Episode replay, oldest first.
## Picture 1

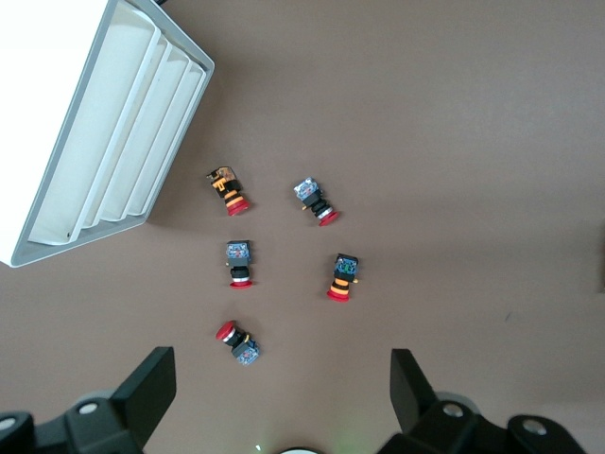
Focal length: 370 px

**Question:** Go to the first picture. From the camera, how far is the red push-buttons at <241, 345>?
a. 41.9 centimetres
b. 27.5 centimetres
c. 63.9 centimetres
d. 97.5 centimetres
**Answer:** c

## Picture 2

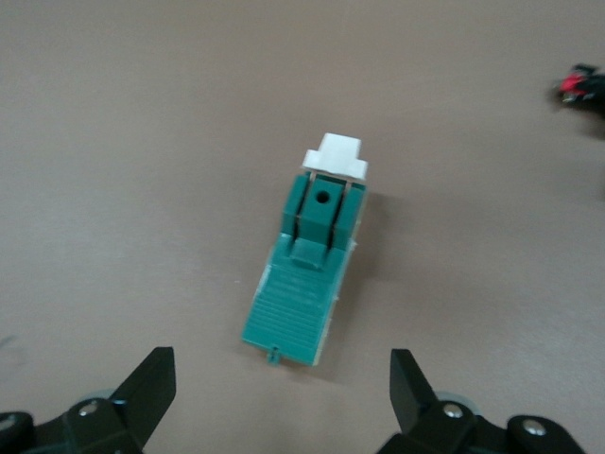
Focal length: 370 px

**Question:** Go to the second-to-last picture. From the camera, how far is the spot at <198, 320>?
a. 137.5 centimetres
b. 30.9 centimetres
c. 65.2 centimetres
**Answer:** c

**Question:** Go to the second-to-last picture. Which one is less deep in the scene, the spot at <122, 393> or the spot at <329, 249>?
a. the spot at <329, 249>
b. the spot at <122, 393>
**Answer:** b

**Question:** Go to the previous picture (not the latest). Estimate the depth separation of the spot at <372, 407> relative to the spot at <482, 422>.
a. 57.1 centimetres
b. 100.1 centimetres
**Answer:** a

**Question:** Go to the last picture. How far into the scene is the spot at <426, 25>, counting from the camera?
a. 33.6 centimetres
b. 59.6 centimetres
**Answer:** a

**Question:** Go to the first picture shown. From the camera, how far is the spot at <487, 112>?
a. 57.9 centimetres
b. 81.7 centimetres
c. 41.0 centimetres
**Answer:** a

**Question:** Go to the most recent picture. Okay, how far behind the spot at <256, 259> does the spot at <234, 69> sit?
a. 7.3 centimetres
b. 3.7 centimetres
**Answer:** a

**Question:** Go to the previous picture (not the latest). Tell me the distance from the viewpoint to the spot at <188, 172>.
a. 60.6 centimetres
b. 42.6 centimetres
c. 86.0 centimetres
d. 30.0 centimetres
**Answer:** a

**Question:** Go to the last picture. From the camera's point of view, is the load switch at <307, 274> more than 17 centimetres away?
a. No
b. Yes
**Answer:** b

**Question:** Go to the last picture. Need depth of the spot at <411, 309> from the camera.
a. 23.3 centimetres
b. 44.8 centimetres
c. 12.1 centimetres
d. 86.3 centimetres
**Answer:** a

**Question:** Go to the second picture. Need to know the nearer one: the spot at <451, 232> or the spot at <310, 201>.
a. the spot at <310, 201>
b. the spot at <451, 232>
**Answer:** a

